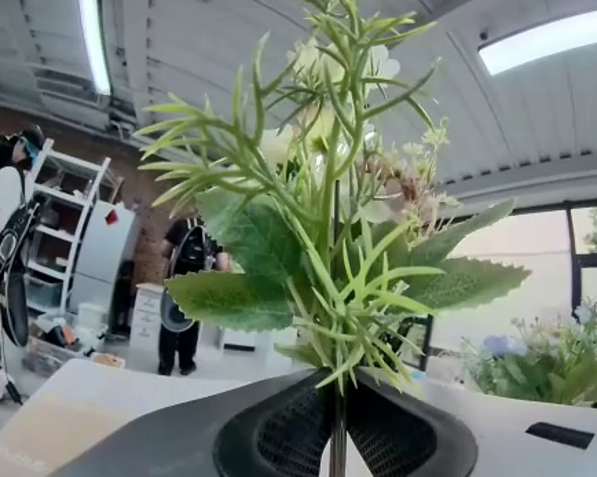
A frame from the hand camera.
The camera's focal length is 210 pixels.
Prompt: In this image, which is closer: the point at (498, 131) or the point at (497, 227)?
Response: the point at (498, 131)

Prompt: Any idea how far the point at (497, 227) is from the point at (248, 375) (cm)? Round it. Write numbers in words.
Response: three hundred seventy-two centimetres

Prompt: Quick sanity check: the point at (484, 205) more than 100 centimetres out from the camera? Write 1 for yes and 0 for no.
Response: 1

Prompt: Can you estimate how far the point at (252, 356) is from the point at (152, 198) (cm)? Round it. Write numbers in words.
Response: two hundred eighty-four centimetres

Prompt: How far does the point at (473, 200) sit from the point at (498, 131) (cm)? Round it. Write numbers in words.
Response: ninety-six centimetres

